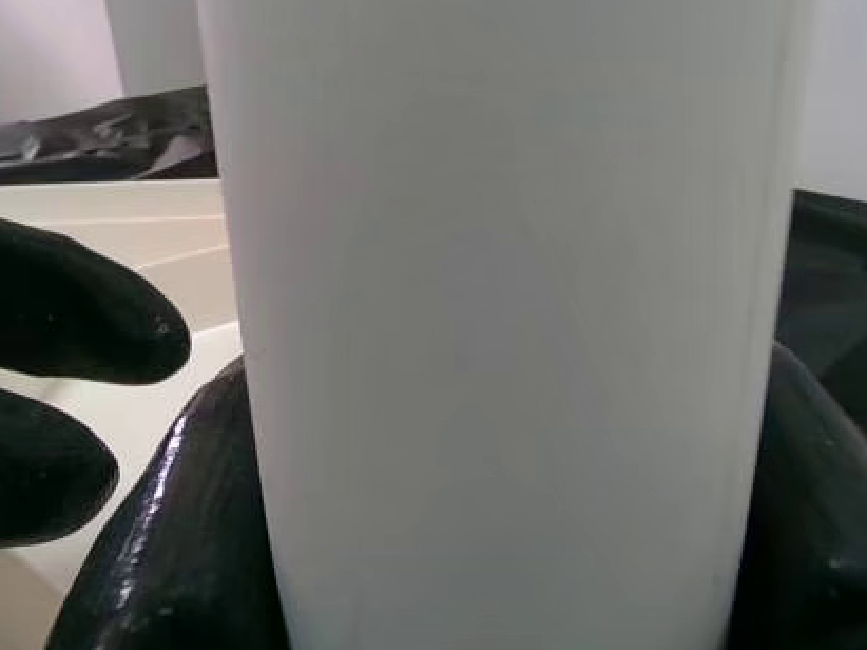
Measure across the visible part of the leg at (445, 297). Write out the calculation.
Actual size ≈ 3.7 cm
Opposite edges: (237, 297), (777, 297)
Size in pixels = 777 − 237 = 540 px
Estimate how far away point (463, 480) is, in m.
0.054
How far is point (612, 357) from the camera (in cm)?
5.3
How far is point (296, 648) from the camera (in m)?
0.063
